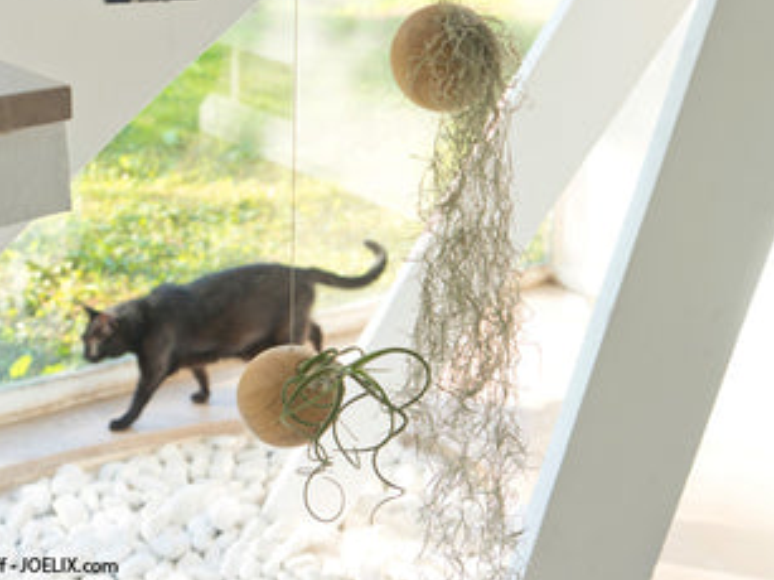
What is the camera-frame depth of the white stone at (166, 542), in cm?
318.8
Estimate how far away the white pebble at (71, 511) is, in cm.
328.1
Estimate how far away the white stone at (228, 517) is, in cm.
330.1
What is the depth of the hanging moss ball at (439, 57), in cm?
169.8
